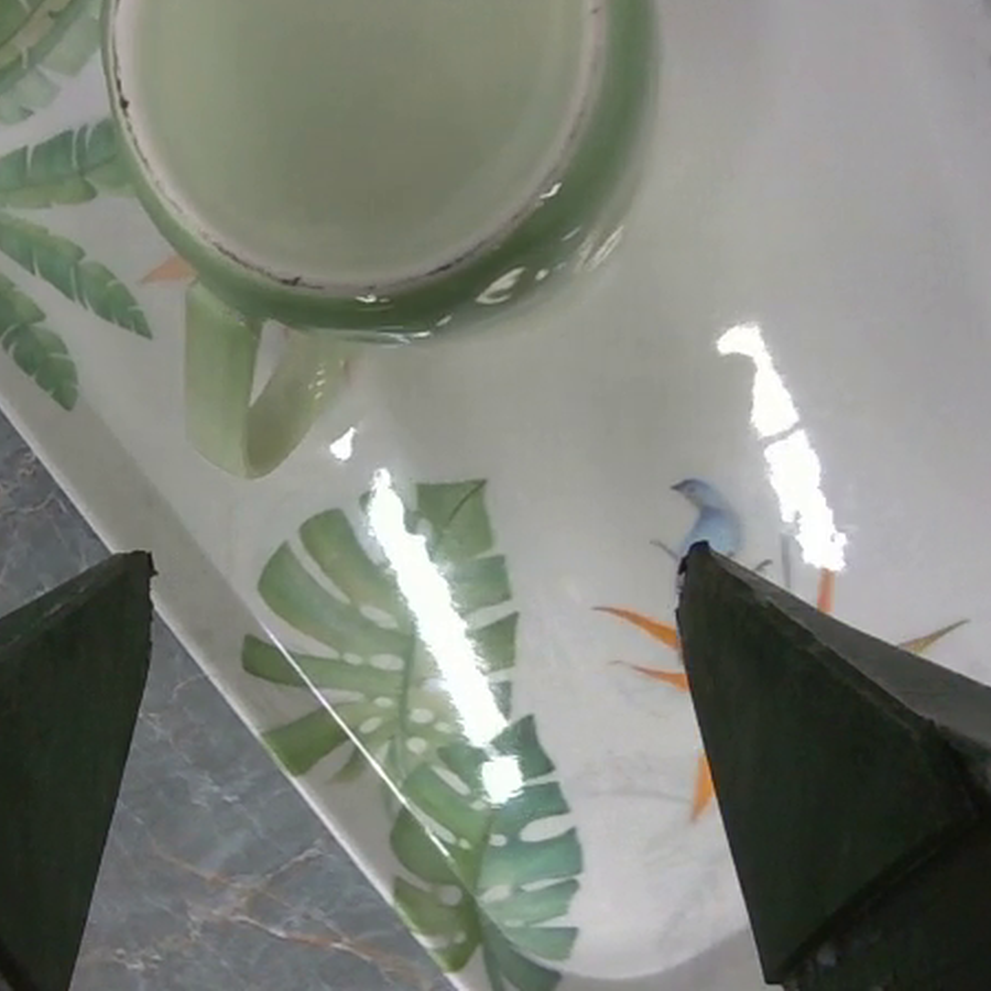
**Question:** Which fits the blank to make this false, closer to or farther from: 'the mug is ___ the camera than the handle'?
**Answer:** farther from

**Question:** From the camera's view, if a tape measure were pulled out from the gripper to reach the handle, which way would it extend, left or right?
**Answer:** left

**Question:** If someone accidentally deleted half the image and the handle survived, which half went, left or right?
**Answer:** right

